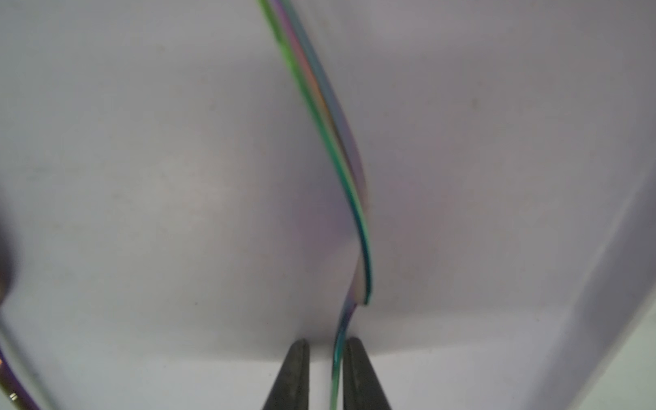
the rainbow fork at 321,94 / the spot at pixel 439,259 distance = 6 centimeters
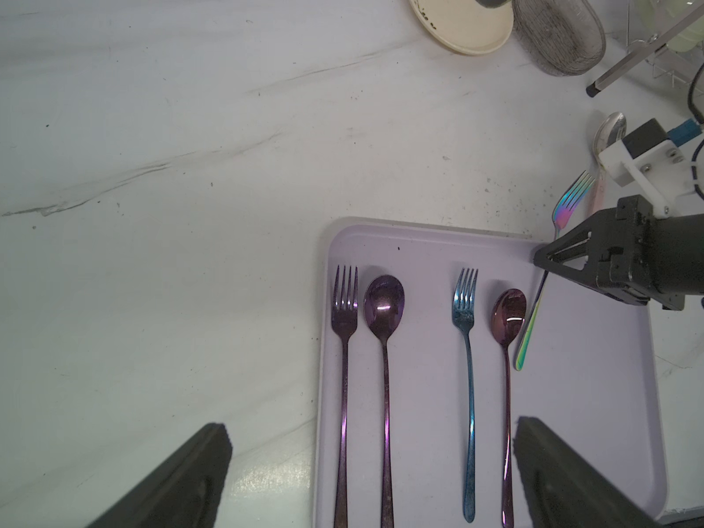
the rainbow fork at 529,322 / the silver spoon at 609,132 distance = 28 centimeters
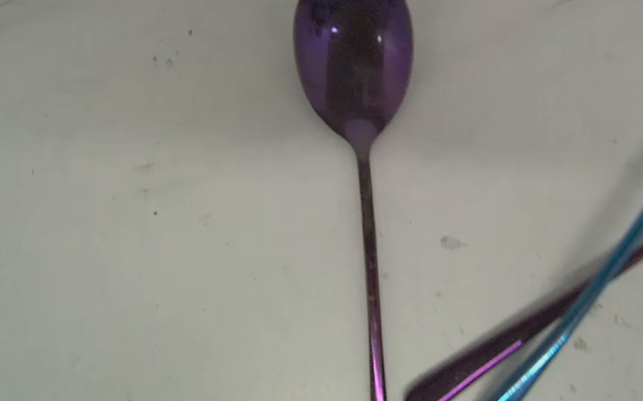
the spot at pixel 447,201 / the purple spoon at 354,57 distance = 6 centimeters
